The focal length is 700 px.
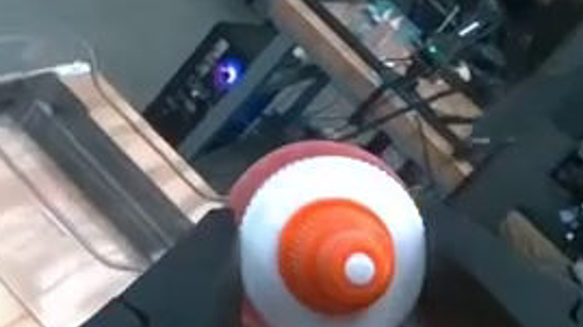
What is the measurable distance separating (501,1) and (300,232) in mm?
202

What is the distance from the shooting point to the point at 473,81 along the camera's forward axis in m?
2.08

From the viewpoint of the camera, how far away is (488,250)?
0.09 m

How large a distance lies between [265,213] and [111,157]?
62.6cm

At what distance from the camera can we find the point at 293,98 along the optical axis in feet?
9.60

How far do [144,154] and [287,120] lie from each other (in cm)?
216.4

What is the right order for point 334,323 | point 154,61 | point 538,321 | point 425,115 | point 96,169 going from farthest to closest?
1. point 154,61
2. point 425,115
3. point 96,169
4. point 334,323
5. point 538,321

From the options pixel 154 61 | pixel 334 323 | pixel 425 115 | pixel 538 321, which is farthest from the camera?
pixel 154 61

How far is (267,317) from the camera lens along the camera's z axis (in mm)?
95

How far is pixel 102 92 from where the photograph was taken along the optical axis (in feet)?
2.65

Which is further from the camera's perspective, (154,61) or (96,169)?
(154,61)

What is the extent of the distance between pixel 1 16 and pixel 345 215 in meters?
2.74

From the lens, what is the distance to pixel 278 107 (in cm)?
287.8

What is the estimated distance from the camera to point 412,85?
190.7 centimetres

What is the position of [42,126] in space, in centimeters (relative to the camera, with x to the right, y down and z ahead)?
(-23.4, -3.5, 65.1)

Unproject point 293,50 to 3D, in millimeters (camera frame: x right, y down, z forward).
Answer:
(5, -327, 2015)

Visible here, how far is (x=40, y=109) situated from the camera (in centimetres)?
65.9

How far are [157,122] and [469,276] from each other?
8.303ft

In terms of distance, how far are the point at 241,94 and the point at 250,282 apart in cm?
193.7

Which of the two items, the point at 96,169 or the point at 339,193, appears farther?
the point at 96,169

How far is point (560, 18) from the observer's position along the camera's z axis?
0.23m

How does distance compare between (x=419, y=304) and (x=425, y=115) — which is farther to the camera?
(x=425, y=115)

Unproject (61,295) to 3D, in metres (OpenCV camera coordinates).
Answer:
(-0.175, 0.100, 0.537)
